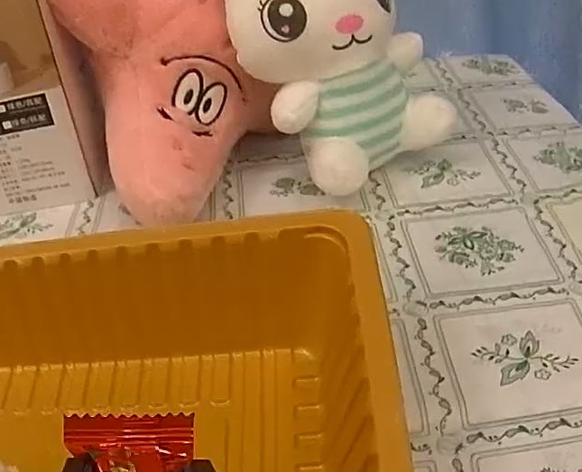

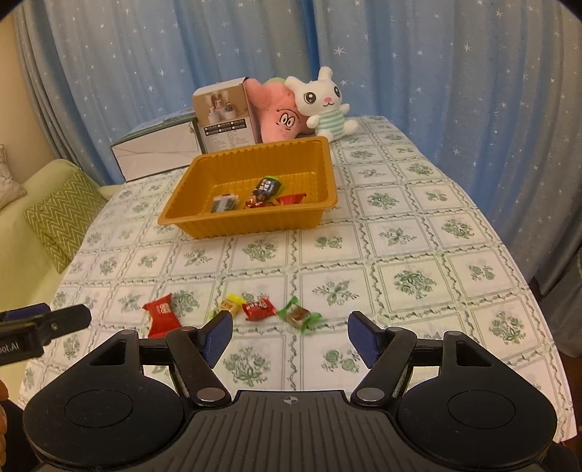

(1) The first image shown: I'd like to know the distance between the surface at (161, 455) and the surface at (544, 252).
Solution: 30.6 centimetres
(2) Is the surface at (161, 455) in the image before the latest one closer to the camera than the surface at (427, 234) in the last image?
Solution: yes
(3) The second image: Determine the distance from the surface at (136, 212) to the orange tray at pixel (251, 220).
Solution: 32.8 centimetres
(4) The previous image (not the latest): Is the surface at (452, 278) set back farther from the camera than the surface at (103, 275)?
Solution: yes
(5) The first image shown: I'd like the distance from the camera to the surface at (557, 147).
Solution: 46.9 centimetres
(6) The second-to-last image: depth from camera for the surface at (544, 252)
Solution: 38.0 centimetres
